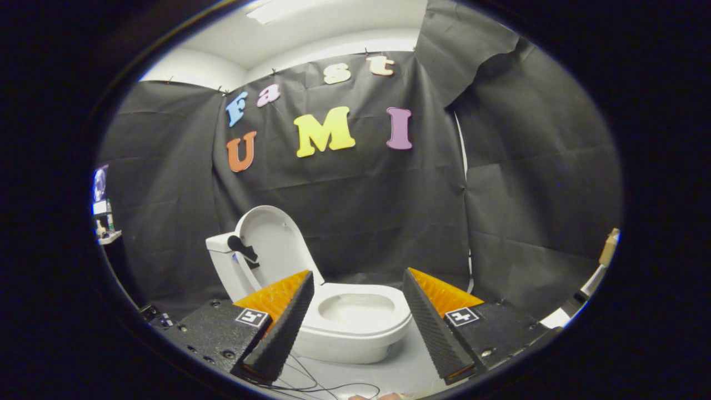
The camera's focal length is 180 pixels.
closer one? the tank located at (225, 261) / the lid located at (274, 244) The tank
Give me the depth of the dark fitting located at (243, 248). 42.3cm
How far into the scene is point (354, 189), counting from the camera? 112.9cm
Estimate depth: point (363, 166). 108.7cm
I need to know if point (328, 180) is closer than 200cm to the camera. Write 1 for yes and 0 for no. 1
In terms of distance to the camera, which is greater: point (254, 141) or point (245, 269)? Point (254, 141)
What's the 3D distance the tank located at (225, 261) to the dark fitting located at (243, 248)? 8.5cm
